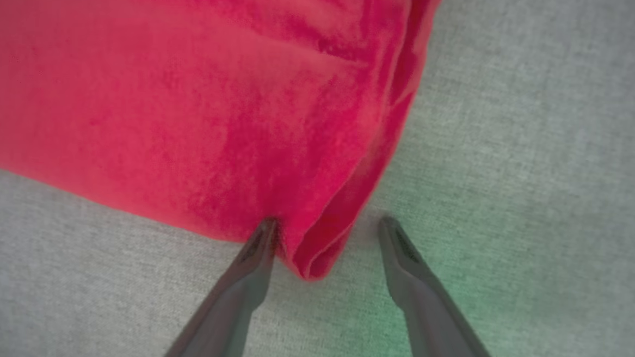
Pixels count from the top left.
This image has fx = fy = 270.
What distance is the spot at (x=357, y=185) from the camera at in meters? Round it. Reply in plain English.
About 0.09 meters.
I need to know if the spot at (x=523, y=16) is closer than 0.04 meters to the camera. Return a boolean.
false
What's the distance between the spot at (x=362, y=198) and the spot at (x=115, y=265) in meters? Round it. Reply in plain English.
The distance is about 0.10 meters.
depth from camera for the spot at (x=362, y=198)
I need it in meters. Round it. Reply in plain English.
Depth: 0.09 meters.
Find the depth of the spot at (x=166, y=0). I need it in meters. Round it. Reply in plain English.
0.09 meters from the camera.
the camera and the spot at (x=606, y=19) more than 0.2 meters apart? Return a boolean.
false
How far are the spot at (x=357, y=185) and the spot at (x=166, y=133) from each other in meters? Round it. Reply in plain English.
It's about 0.07 meters.
